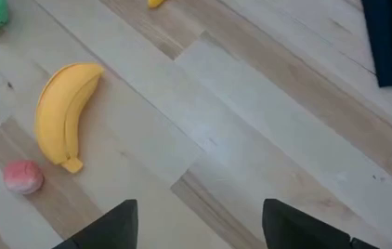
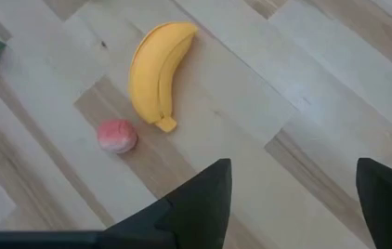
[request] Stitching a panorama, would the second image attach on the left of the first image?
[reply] yes
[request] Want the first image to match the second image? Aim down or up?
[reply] down
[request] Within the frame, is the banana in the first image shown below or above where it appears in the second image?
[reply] below
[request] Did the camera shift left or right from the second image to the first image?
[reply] right
